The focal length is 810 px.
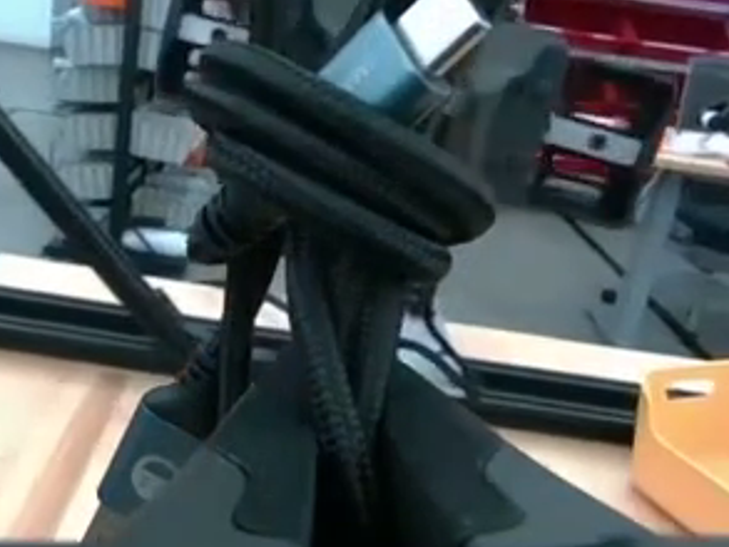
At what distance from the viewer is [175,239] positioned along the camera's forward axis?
2636 millimetres

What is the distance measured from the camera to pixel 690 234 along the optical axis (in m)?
3.083

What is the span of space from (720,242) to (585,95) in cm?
301.8

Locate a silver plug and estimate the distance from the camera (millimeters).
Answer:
[439, 28], 83 millimeters

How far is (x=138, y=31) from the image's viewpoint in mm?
2356

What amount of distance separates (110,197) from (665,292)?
227.3 cm

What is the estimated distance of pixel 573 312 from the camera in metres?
3.169

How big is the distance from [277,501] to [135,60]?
2531 mm

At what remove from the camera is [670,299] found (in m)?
3.458

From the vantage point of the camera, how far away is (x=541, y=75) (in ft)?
0.859

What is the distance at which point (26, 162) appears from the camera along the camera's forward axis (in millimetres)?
539

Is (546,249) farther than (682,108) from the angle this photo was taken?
Yes

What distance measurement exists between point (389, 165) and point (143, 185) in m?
2.763

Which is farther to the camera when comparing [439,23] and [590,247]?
[590,247]

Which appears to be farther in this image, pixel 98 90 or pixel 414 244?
pixel 98 90

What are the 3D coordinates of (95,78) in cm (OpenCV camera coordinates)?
(-86.7, -63.0, 245.9)

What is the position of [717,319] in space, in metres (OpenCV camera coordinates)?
(1.349, 0.173, 3.358)

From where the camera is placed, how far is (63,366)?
57.7cm
